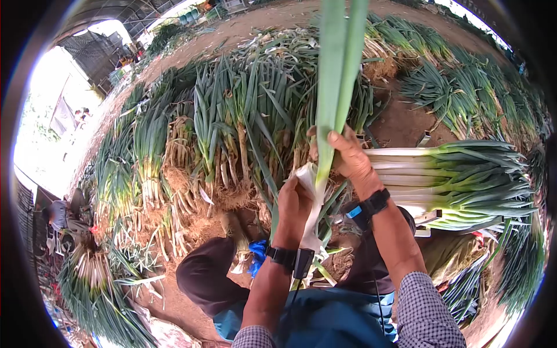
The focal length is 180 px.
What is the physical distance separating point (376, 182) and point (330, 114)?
0.540ft

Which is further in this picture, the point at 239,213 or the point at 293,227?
the point at 239,213

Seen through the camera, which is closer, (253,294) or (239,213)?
(253,294)

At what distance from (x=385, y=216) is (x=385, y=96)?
44.41 inches

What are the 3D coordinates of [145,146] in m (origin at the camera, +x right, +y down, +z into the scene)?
(-0.894, -0.213, 0.857)

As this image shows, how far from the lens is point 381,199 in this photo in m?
0.32

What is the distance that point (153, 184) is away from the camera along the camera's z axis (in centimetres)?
88.8

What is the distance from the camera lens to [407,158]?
55.8 centimetres

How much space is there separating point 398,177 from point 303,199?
1.227ft

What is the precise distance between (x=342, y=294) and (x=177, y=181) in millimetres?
909

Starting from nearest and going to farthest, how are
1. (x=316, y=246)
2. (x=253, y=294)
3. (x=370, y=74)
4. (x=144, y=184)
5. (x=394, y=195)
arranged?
(x=253, y=294), (x=394, y=195), (x=316, y=246), (x=144, y=184), (x=370, y=74)

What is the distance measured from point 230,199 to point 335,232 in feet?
1.71

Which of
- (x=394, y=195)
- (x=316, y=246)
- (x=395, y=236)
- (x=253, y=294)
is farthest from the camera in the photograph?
(x=316, y=246)

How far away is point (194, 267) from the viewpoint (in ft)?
1.34

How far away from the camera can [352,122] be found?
958mm

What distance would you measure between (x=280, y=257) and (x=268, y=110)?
2.412 ft

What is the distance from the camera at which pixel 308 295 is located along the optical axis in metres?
0.41

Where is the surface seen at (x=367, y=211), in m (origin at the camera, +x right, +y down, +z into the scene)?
(0.168, 0.066, 0.340)

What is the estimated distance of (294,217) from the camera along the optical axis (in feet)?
1.29

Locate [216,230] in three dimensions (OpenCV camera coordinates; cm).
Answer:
(-39.0, 28.1, 90.3)

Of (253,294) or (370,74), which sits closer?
(253,294)

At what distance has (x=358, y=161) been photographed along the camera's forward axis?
1.073 feet

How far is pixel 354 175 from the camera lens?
0.35 metres
